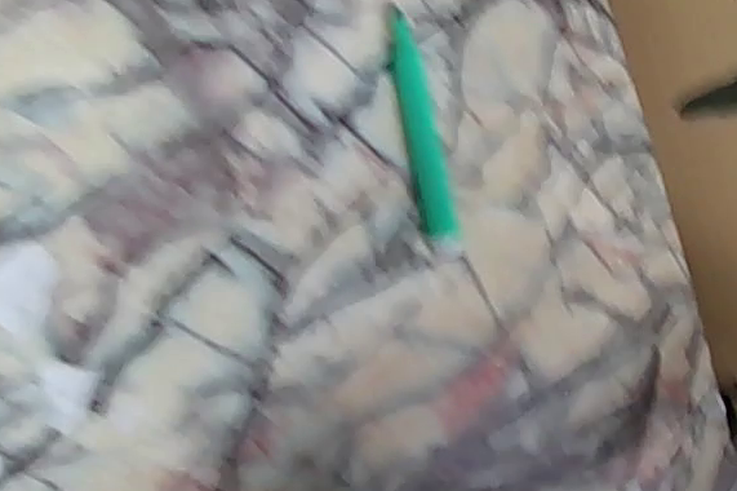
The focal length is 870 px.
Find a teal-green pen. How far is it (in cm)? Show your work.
Pixel: (433, 182)
Edges: (397, 8), (445, 248)
Size in the image = sqrt((445 - 397)^2 + (248 - 8)^2) = 245 px
True size: about 11.9 cm
Depth = focal length * true size / size in the image = 870 * 11.9 / 245 = 42.3 cm
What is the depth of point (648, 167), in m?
0.652
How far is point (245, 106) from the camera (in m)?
0.336
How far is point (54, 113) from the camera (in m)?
0.263
